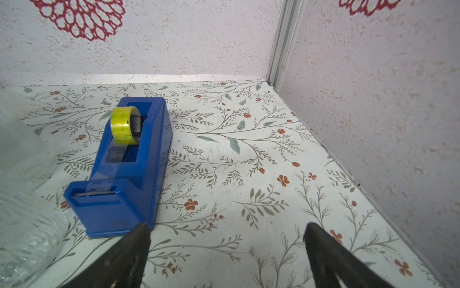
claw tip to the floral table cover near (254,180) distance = 5.2 in
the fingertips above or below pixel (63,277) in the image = above
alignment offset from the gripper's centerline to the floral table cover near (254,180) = 1.4 in right, then 2.2 in down
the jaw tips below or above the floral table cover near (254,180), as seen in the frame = below
